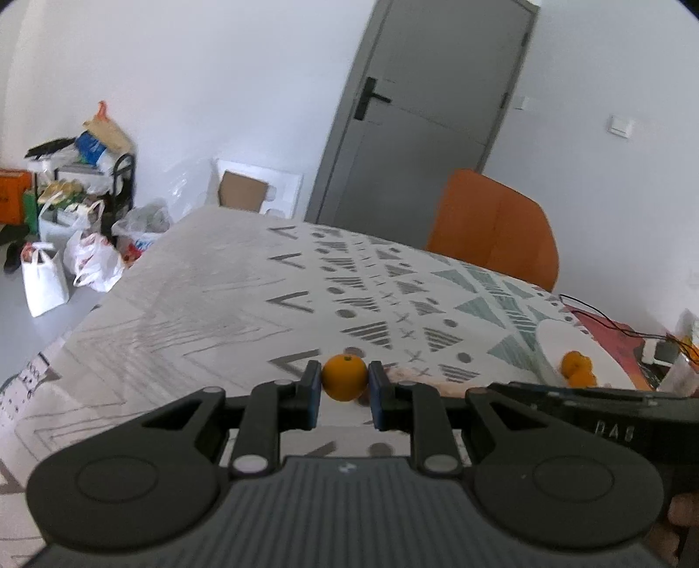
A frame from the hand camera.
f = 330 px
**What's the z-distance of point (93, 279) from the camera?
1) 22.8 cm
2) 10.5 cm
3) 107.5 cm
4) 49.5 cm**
3

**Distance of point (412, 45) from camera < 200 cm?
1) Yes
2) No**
1

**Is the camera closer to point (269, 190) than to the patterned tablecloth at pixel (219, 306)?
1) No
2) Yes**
1

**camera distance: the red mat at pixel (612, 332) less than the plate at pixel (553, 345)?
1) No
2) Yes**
1

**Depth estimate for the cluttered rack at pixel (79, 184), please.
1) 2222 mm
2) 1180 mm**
2

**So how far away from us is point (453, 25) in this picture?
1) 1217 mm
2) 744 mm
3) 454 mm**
1

